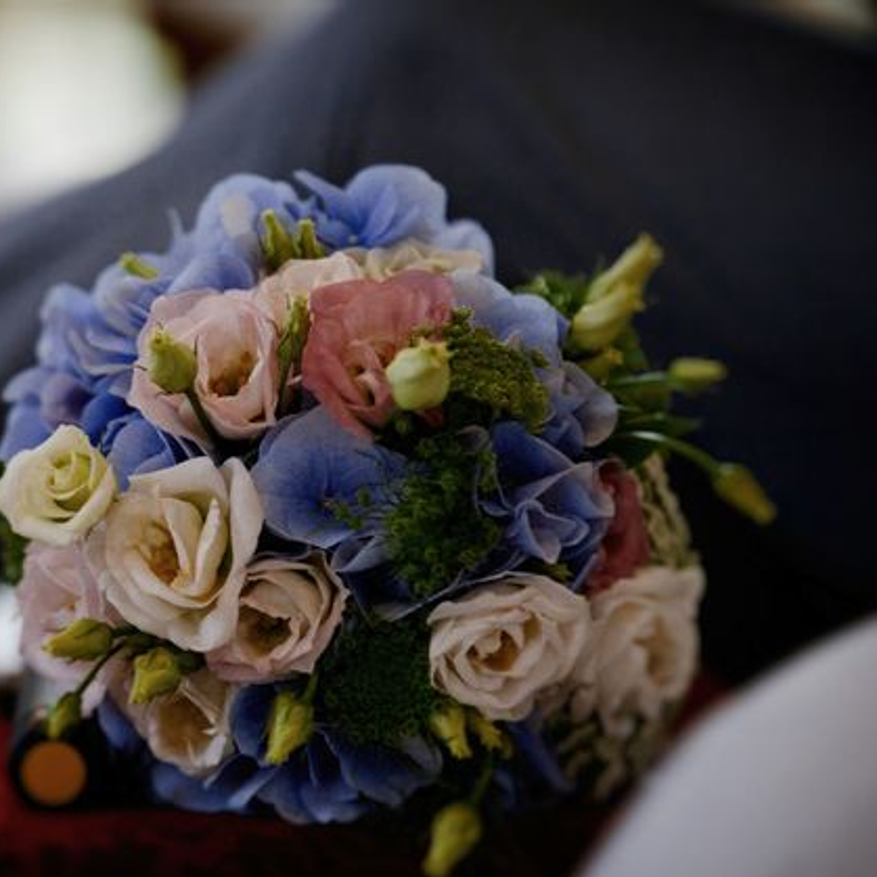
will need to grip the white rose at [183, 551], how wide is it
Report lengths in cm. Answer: Approx. 5.7cm
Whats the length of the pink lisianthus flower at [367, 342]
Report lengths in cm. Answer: Approx. 5.1cm
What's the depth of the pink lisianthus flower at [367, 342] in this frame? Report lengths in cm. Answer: Approx. 70.7cm
